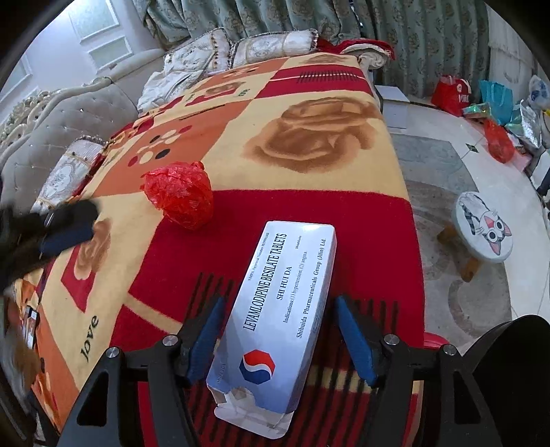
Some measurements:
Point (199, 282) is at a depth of 14.9 centimeters.
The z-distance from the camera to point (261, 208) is 17.3 centimeters.
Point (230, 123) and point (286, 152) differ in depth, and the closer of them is point (286, 152).
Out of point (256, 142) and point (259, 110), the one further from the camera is point (259, 110).
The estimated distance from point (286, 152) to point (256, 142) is 5.1 centimeters.
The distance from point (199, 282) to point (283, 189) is 10.4 centimeters.
